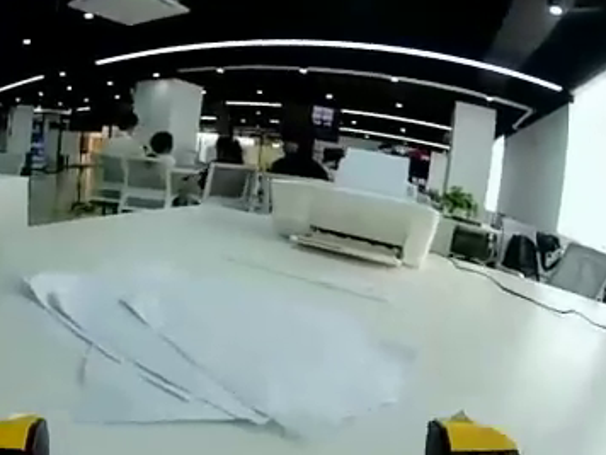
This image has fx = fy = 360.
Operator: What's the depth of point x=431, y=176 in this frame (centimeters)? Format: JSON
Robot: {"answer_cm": 587.5}
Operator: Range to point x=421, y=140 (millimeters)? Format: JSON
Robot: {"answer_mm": 5807}
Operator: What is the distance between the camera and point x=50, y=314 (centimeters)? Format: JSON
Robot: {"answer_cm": 30.6}
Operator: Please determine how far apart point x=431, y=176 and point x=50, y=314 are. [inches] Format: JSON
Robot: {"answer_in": 243.4}
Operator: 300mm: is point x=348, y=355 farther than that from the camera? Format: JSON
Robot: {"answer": true}
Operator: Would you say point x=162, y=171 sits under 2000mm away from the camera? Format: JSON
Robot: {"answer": false}
